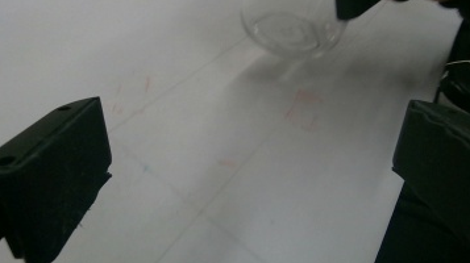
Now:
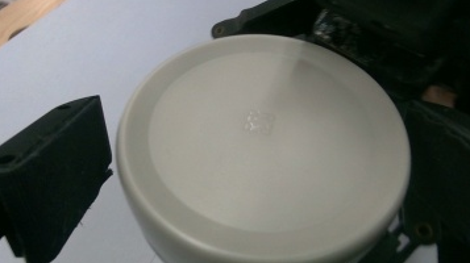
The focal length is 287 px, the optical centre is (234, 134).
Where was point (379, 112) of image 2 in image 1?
out of view
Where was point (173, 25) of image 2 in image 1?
out of view
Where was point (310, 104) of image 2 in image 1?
out of view
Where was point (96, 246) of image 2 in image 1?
[170, 35]
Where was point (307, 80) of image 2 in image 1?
out of view
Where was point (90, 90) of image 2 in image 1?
out of view
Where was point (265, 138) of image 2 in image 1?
out of view
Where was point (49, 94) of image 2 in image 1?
out of view
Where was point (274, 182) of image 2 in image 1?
out of view
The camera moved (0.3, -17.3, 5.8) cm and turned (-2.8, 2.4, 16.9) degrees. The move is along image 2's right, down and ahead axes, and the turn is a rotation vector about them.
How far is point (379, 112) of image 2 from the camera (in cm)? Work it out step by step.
In image 1: out of view, so can't triangulate
Depth by eye ≈ 8.2 cm
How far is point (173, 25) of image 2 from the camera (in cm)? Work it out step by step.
In image 1: out of view, so can't triangulate
Depth by eye ≈ 37.7 cm
